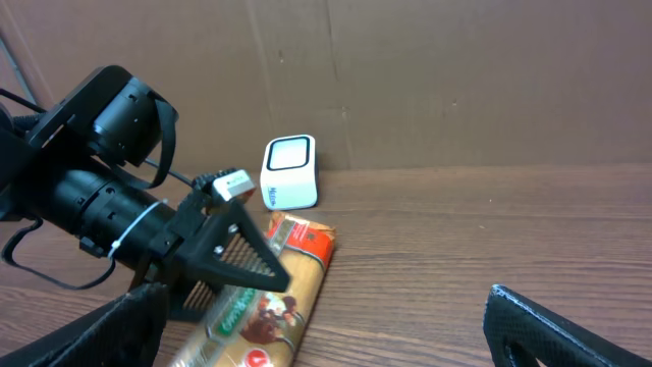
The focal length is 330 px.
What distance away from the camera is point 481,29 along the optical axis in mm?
496

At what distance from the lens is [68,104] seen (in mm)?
222

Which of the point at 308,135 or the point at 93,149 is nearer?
the point at 93,149

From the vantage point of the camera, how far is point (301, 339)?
0.311 metres

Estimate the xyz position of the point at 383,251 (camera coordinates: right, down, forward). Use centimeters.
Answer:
(7.5, 8.6, 41.2)

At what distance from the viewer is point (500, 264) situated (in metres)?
0.359

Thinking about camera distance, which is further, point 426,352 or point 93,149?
point 426,352

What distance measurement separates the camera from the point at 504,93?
52.5cm

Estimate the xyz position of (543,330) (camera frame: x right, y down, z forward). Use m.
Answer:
(0.047, 0.032, 0.070)

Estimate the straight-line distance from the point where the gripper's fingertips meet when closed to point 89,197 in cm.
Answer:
22.1

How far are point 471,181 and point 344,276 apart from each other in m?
0.289

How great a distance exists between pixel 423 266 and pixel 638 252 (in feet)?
0.725

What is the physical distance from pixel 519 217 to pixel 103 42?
2.850ft

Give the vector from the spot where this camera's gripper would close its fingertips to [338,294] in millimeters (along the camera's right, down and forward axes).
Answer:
(17, 87, 264)

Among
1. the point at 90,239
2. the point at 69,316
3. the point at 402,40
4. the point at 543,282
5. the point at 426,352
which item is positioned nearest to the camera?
the point at 90,239

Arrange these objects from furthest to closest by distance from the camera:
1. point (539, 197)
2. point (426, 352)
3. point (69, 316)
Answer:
point (539, 197) > point (69, 316) > point (426, 352)

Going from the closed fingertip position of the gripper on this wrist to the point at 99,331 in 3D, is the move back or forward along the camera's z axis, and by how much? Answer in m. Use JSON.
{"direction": "back", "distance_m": 0.026}

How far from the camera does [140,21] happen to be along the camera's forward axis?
668 mm

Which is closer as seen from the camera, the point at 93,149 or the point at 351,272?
the point at 93,149

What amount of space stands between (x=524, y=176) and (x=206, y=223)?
50.0cm

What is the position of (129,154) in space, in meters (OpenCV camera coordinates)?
(-0.148, -0.021, 0.251)

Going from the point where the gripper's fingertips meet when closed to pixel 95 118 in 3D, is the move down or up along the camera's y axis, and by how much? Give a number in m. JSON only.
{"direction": "up", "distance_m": 0.080}

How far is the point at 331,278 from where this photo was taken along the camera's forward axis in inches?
15.04

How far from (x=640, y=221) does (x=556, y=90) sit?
0.722ft

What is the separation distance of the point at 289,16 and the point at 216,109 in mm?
253

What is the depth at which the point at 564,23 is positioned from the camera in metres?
0.463

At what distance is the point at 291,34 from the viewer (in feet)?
1.918
